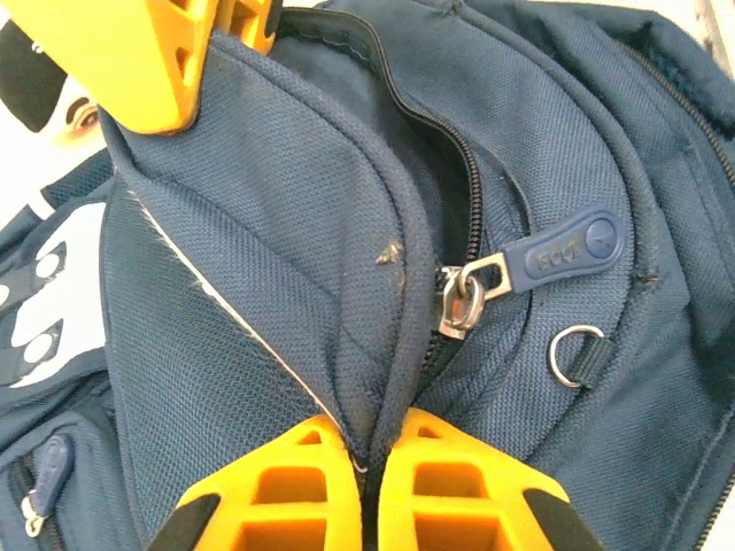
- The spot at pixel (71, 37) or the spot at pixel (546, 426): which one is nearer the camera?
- Should be the spot at pixel (71, 37).
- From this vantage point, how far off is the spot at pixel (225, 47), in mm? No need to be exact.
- Roughly 97 mm from the viewpoint.
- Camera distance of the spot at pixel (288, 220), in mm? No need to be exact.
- Approximately 93 mm.
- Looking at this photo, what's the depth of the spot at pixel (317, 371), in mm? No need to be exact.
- Depth: 84 mm.
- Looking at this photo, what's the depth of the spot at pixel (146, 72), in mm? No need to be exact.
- It's roughly 89 mm from the lens.
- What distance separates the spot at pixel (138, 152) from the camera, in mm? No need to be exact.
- The camera is 103 mm from the spot at pixel (138, 152).
